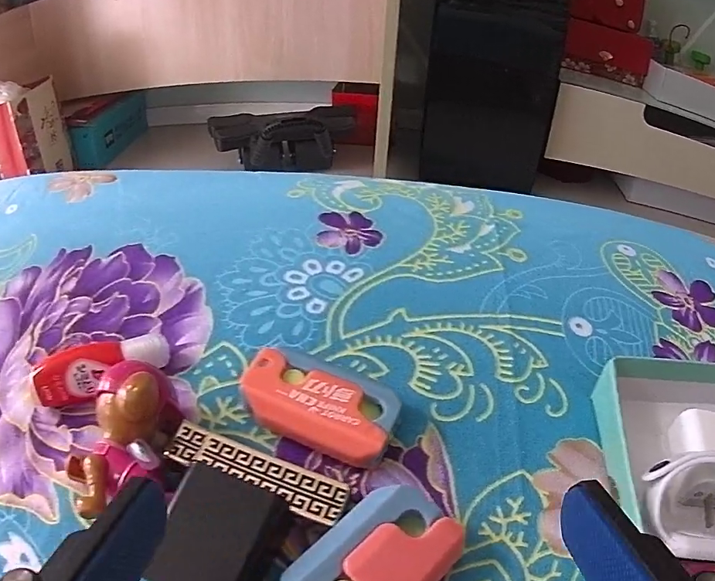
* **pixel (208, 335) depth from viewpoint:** 0.25 meters.
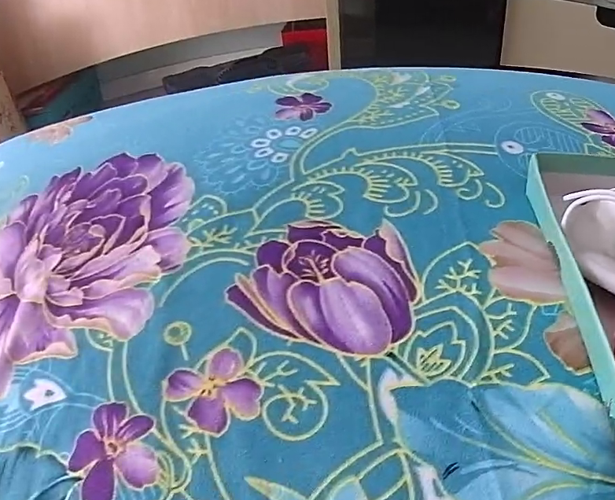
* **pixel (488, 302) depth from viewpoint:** 0.21 meters.
